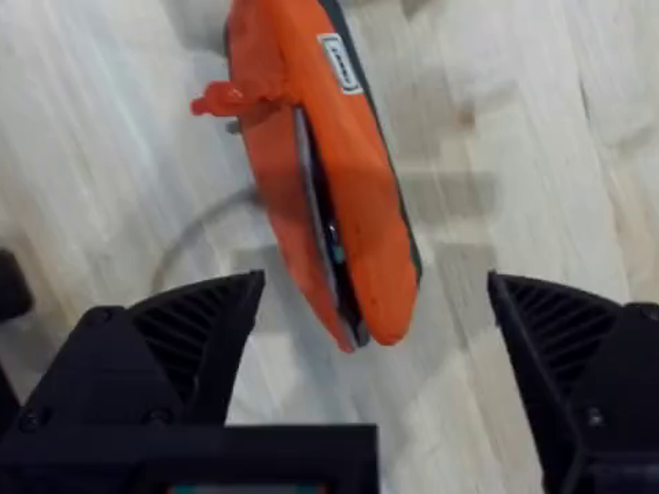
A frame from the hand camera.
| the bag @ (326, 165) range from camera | 25.5 centimeters |
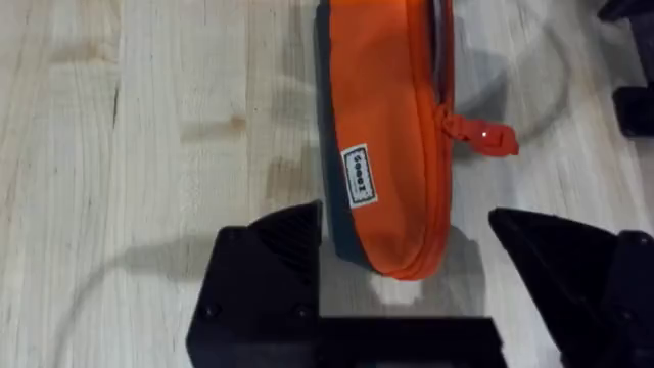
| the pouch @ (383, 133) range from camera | 20.8 centimeters |
